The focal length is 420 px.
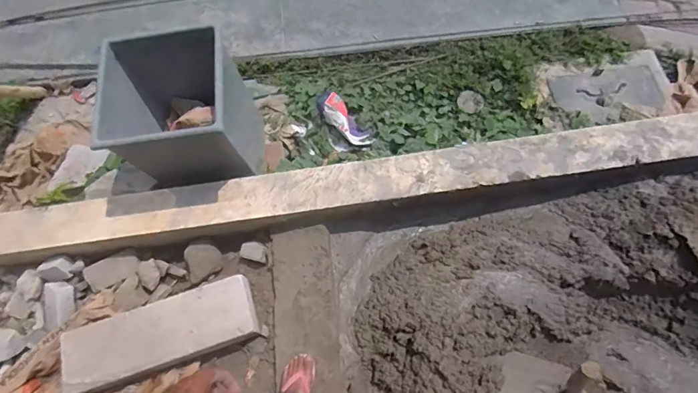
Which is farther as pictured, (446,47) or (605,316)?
(446,47)

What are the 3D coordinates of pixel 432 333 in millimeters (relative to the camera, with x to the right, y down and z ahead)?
(259, 427, 1300)

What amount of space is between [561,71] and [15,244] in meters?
2.208

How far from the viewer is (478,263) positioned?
4.481 ft

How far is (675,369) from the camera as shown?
4.201 feet

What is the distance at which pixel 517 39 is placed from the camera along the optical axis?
190.4 centimetres

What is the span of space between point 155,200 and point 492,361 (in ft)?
4.010

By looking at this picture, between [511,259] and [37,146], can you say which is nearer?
[511,259]

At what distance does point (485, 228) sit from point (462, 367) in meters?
0.462

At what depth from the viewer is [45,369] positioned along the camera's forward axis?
1.327 meters

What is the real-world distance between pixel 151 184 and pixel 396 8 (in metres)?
1.409

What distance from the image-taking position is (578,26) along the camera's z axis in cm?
192.9

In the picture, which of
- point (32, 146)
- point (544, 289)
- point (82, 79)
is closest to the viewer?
point (544, 289)

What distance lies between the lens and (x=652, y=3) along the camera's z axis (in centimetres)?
202.3

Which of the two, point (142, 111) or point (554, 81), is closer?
point (142, 111)

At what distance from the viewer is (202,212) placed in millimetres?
1415

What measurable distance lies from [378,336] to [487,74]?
123.5cm

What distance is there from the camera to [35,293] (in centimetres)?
146.4

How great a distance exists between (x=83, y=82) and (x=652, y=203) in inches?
93.06

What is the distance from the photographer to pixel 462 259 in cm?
137.8

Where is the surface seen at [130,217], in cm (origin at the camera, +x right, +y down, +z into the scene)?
(-74.2, 7.2, 142.1)

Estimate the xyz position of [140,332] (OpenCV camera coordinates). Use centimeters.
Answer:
(-64.9, 42.4, 130.2)

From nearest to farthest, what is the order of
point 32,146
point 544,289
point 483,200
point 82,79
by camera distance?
point 544,289
point 483,200
point 32,146
point 82,79
